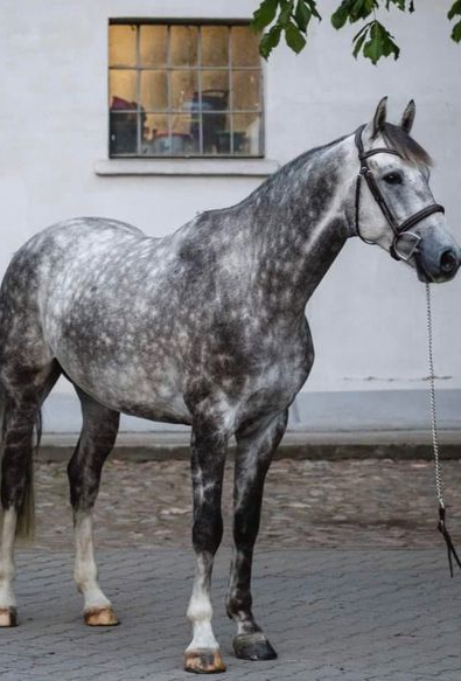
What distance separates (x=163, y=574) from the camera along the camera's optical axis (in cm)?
1516

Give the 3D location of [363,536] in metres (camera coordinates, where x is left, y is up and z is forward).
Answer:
(-0.86, -1.26, 17.51)

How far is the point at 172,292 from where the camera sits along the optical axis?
12154mm

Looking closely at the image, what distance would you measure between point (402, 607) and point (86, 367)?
231 cm

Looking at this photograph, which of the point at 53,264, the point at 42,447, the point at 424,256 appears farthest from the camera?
the point at 42,447

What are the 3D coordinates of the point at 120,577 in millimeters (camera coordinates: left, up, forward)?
(606, -1308, 15010)

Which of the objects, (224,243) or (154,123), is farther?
(154,123)

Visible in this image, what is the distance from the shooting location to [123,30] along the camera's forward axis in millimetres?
23816

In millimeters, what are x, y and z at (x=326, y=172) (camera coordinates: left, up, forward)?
(-409, 718, 11618)

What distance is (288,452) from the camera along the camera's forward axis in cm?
2233

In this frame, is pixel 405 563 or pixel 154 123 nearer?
pixel 405 563

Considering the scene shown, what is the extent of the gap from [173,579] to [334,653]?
2701 millimetres

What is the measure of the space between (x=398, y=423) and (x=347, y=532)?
20.1 ft

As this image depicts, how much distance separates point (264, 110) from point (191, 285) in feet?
39.6

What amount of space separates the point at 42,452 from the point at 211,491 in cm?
1023

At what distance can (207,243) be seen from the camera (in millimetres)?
12154

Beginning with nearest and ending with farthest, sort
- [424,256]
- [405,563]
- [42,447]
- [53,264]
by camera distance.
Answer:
[424,256] → [53,264] → [405,563] → [42,447]

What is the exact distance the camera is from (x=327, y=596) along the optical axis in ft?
47.0

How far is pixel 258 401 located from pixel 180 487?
8.63 m

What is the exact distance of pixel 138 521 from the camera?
59.8 ft

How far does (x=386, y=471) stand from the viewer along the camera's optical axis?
21787 millimetres

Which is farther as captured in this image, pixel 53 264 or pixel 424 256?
pixel 53 264

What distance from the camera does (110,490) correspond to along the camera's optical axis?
20152 mm
